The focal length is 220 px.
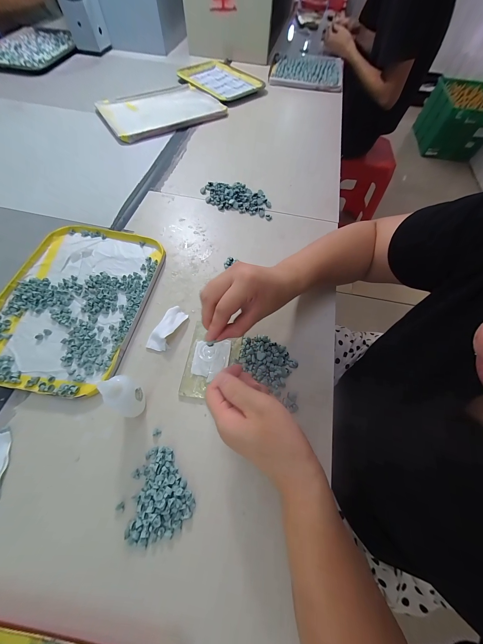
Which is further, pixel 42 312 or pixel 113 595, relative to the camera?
pixel 42 312

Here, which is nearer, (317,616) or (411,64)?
(317,616)

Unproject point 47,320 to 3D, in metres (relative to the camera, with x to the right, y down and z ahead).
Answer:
(-0.282, -0.002, 0.321)

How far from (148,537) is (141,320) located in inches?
9.80

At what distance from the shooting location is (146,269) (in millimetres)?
366

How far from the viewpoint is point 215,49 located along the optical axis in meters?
0.86

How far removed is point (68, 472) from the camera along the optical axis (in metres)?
0.24

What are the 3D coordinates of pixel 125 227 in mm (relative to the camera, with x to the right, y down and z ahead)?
(-219, -178, 419)

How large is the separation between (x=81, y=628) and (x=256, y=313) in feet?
1.04

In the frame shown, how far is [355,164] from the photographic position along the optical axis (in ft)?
3.66

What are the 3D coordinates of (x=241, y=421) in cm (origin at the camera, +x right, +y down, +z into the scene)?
(0.0, 8.4, 18.6)

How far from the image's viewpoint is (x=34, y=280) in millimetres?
345

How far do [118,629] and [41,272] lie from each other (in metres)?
0.44

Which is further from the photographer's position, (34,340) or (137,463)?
(34,340)

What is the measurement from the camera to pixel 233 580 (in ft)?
0.73

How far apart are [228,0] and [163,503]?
4.313ft

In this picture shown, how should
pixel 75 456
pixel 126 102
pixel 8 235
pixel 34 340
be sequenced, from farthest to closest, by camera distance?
1. pixel 126 102
2. pixel 8 235
3. pixel 34 340
4. pixel 75 456

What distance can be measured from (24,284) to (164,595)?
42.6 centimetres

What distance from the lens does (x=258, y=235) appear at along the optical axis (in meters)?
0.43

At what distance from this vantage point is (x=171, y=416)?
10.85 inches

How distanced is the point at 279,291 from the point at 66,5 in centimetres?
124.7

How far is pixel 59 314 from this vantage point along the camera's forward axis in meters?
0.33

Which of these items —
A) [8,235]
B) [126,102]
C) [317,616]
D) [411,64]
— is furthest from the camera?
[411,64]
